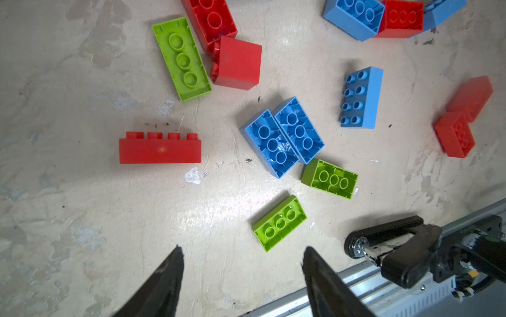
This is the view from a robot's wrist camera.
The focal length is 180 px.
Suppose a fan blew on the red lego located at [155, 150] from the side that faces away from the centre of the picture. Which way would it get pushed, right or left? right
After mirroring the image left-to-right, which would appear higher, the lime green lego located at [324, 176] or the lime green plastic brick located at [173, 33]? the lime green plastic brick
Is pulling the red lego located at [155, 150] to the left in the photo a way to move it away from the lime green lego located at [324, 176]? yes
Turn this photo 90° to the right: does the lime green plastic brick located at [173, 33] end up below or above the lime green lego located at [324, 176]? above
Moving straight at a fixed speed, which of the red lego located at [155, 150] or the lime green lego located at [324, 176] would take the camera more seconds to touch? the lime green lego
Suppose someone nudged the lime green plastic brick located at [173, 33] farther from the gripper. In the camera's view, would it shift left or right? left
